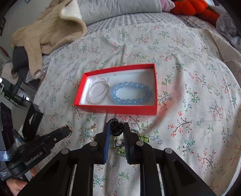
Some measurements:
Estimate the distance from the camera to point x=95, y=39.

15.3 inches

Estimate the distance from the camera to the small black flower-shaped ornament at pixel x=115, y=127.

4.9 inches

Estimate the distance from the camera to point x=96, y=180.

5.9 inches

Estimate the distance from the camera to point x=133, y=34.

13.2 inches

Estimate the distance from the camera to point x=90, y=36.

15.4 inches

